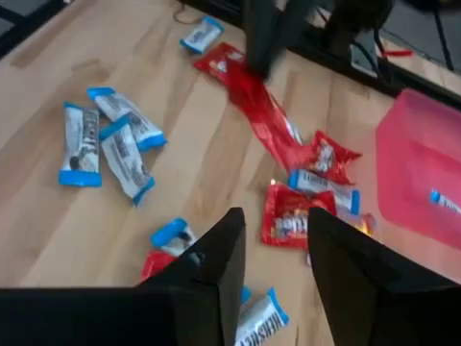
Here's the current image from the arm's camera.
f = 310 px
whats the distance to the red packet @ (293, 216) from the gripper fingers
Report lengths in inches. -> 8.4 inches
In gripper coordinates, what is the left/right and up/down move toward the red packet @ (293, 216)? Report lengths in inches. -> right 1.2 inches; down 3.9 inches
